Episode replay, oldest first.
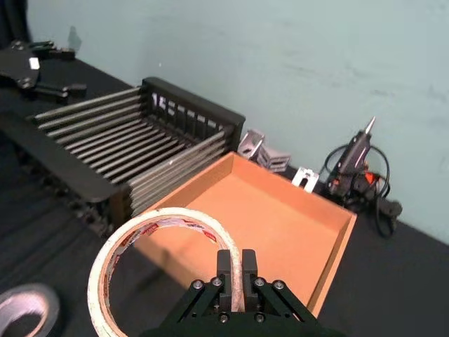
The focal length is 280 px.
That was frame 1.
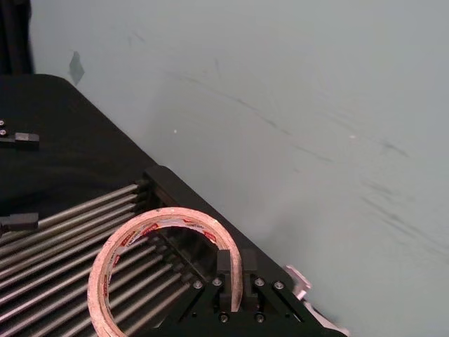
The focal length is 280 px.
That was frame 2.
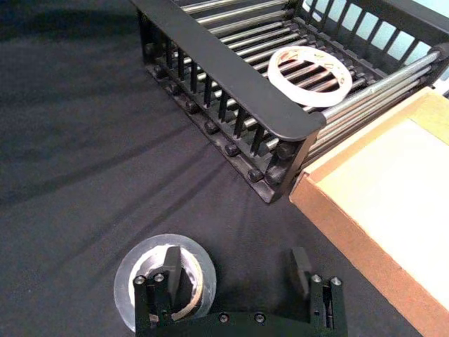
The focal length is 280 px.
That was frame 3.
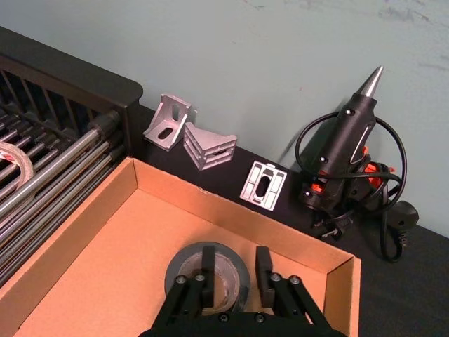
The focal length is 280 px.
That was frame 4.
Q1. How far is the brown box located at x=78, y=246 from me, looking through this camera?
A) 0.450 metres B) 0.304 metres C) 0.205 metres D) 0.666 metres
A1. C) 0.205 metres

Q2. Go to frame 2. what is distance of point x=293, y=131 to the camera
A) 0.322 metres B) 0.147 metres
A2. A) 0.322 metres

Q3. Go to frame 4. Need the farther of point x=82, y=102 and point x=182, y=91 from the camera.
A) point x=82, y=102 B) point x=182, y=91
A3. B) point x=182, y=91

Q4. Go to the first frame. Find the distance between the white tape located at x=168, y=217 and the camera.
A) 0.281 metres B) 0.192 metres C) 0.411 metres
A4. B) 0.192 metres

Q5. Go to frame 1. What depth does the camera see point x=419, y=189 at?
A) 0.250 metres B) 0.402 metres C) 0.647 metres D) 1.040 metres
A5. B) 0.402 metres

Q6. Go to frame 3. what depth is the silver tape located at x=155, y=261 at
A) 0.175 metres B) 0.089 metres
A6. A) 0.175 metres

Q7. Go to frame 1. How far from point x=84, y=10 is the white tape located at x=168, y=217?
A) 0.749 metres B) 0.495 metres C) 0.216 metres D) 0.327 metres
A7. A) 0.749 metres

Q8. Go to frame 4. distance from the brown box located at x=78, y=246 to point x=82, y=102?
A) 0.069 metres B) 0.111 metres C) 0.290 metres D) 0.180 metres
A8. B) 0.111 metres

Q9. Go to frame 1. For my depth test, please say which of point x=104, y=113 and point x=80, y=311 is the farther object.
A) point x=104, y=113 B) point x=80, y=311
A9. A) point x=104, y=113

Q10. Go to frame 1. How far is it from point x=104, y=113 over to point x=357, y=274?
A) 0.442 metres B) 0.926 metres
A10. A) 0.442 metres

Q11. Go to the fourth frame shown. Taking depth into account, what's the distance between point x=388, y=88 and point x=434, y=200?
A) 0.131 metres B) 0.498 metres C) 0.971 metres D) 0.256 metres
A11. A) 0.131 metres

